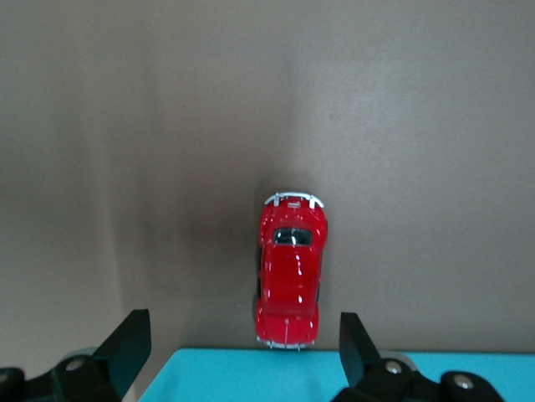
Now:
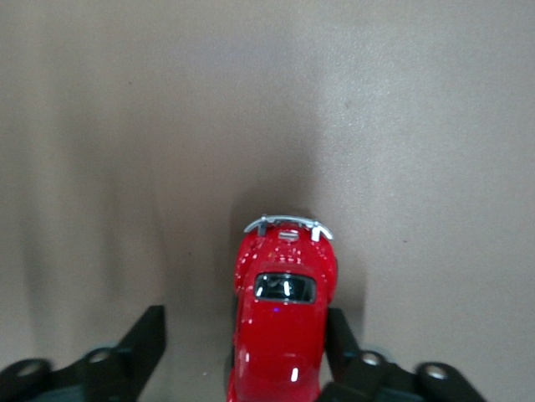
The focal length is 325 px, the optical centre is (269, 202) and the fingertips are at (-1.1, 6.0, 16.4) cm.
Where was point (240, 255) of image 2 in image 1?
[262, 220]
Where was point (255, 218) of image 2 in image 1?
[271, 194]
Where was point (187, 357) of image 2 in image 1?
[226, 293]
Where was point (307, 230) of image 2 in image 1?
[306, 201]
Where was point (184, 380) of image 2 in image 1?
[224, 311]
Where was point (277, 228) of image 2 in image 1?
[287, 200]
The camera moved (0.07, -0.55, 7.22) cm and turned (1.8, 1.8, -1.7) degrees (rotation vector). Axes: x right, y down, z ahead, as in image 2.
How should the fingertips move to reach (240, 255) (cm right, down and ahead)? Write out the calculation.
Same point in image 1: (262, 220)
Lens distortion: small
Corrected for the turn = (262, 220) rotated by (-1.8, -1.8, 1.7) degrees = (251, 230)
Parallax in y = 230 − 255 = -25 px
Pixels from centre = 230 − 202 = 28 px
Depth = (focal length × move down − pixels from centre × move ahead) / parallax = (325 × (-0.55) − 28 × 7.22) / (-25) = (-178.75 − 202.16) / (-25) = -380.91 / (-25) = 15.2 cm
Right of the camera = (x − centre x) × depth / focal length = (240 − 269) × 15.2 / 325 = -1.4 cm
Down from the camera = (y − centre y) × depth / focal length = (255 − 202) × 15.2 / 325 = 2.5 cm
Offset = (right, down, depth) − fingertips = (-1.4, 2.5, 15.2) − (-1.1, 6.0, 16.4) = (-0.3, -3.5, -1.2) cm
Between the fingers? no
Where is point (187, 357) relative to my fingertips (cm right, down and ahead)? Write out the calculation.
Same point in image 1: (226, 293)
Lens distortion: small
Corrected for the turn = (226, 293) rotated by (-1.8, -1.8, 1.7) degrees = (212, 303)
Parallax in y = 303 − 357 = -54 px
Pixels from centre = 303 − 202 = 101 px
Depth = (focal length × move down − pixels from centre × move ahead) / parallax = (325 × (-0.55) − 101 × 7.22) / (-54) = (-178.75 − 729.22) / (-54) = -907.97 / (-54) = 16.8 cm
Right of the camera = (x − centre x) × depth / focal length = (187 − 269) × 16.8 / 325 = -4.2 cm
Down from the camera = (y − centre y) × depth / focal length = (357 − 202) × 16.8 / 325 = 8.0 cm
Offset = (right, down, depth) − fingertips = (-4.2, 8.0, 16.8) − (-1.1, 6.0, 16.4) = (-3.1, 2.0, 0.4) cm
Between the fingers? no
